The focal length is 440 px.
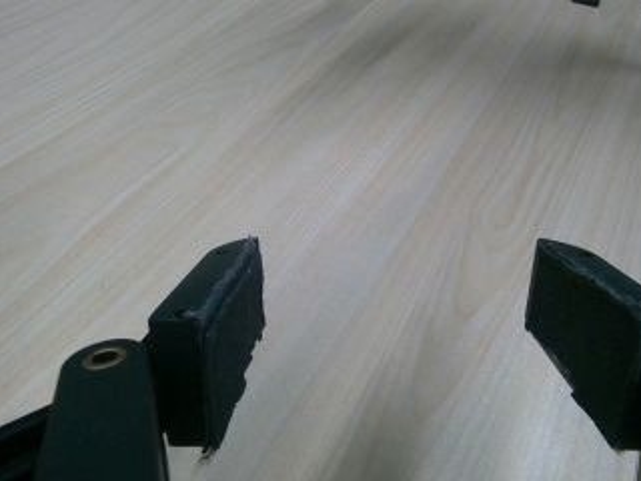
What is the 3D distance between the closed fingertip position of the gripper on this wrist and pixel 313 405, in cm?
6.4

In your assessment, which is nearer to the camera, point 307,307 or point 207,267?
point 207,267

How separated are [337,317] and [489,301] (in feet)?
0.203

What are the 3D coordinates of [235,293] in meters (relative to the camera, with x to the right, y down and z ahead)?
(-0.015, 0.010, 0.082)

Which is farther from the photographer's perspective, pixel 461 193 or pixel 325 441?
pixel 461 193

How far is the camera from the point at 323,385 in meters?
0.152

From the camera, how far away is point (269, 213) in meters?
0.201

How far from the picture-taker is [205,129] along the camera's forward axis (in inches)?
9.41

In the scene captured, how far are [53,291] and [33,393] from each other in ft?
0.134

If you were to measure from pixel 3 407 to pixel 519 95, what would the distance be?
0.286 meters

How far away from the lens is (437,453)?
0.450ft

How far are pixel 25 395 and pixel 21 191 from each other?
0.338ft

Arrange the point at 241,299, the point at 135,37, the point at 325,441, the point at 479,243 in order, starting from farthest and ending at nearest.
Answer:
the point at 135,37 > the point at 479,243 > the point at 325,441 > the point at 241,299

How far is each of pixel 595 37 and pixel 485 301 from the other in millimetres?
253

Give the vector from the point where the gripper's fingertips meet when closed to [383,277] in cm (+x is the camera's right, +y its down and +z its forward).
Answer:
(0.7, 0.8, 6.6)

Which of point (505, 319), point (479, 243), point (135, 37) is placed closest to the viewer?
point (505, 319)

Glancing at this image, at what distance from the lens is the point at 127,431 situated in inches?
2.19

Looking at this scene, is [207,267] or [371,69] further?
[371,69]

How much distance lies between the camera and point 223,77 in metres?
0.269

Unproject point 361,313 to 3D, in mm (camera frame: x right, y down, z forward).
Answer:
(16, 29, 169)

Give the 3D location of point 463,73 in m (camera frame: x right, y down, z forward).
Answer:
(0.091, -0.107, 0.270)

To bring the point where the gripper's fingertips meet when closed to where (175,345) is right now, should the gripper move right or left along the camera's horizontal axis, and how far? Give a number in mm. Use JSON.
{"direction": "left", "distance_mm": 42}

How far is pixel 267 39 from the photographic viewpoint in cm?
29.5

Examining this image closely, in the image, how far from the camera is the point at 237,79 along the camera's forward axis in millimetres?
267

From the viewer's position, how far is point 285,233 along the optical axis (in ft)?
0.636

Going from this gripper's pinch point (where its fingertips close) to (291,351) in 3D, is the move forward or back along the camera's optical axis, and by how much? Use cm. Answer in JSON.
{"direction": "forward", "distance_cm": 4.8}

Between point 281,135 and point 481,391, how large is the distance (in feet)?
0.523
